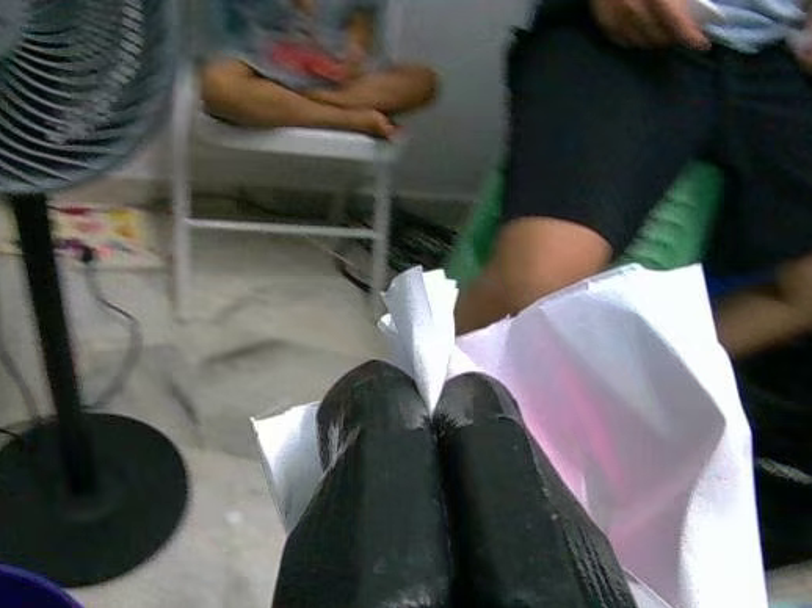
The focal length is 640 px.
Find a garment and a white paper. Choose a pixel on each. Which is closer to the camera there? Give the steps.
Garment: pixel (298, 43), depth ≈ 105.0 cm
White paper: pixel (615, 367), depth ≈ 10.7 cm
Compare the depths: 10.7 < 105.0
Answer: white paper
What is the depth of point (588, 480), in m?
0.11
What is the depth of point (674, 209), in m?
0.84
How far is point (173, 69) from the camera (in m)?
0.46
